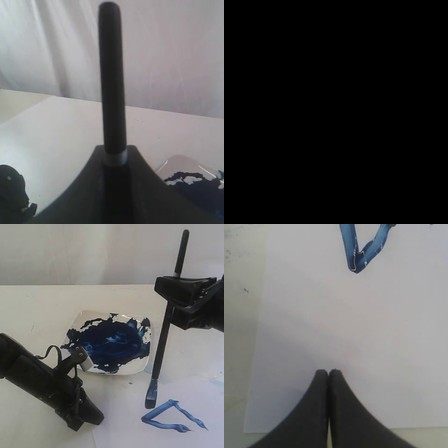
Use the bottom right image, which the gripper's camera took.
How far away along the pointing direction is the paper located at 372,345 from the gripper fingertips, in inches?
1.5
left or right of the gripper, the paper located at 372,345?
right
